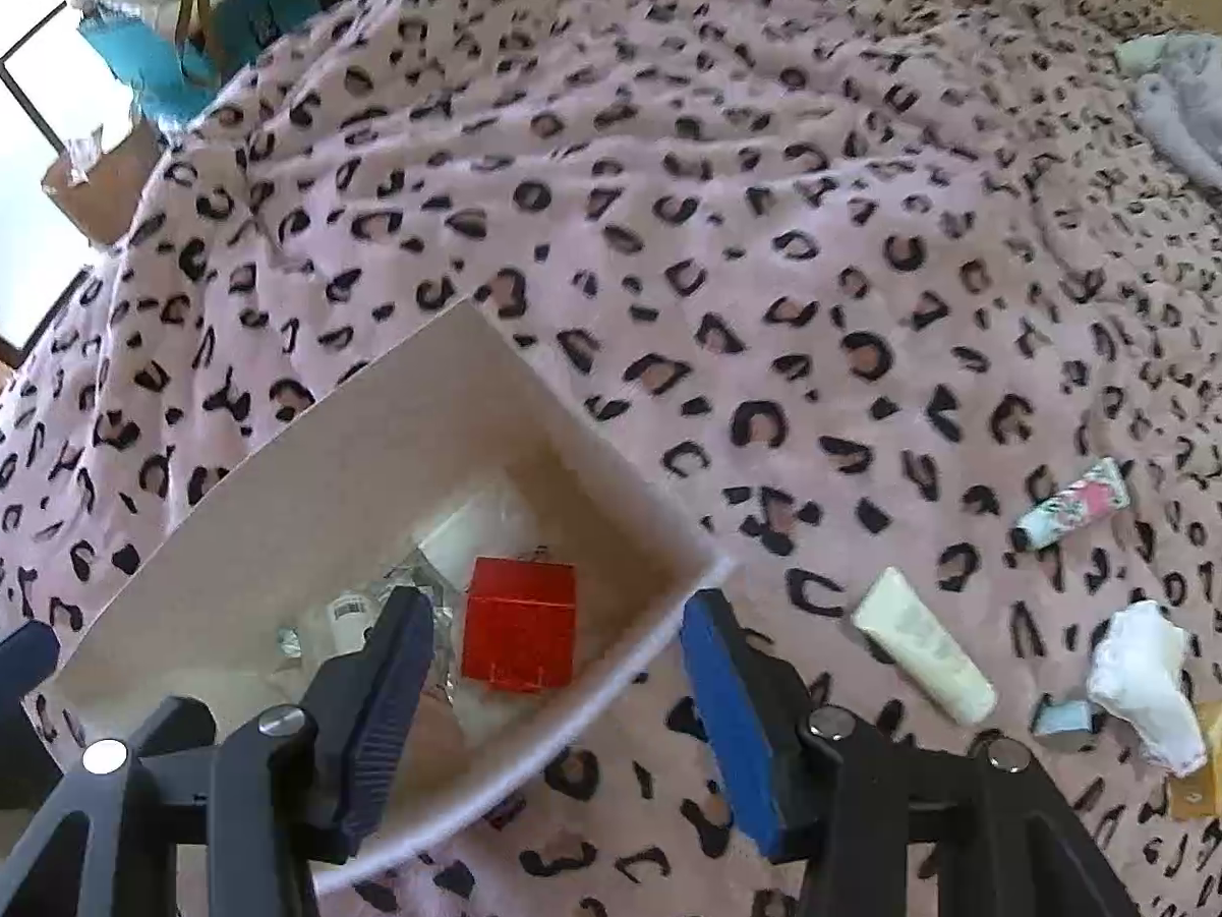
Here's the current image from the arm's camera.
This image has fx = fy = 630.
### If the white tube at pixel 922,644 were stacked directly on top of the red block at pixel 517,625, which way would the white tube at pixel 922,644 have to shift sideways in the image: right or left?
left

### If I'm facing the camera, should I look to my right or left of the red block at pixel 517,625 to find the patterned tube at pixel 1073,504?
left

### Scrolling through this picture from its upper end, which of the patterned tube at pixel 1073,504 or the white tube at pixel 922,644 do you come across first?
the patterned tube

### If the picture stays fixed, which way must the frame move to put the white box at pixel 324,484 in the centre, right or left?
left

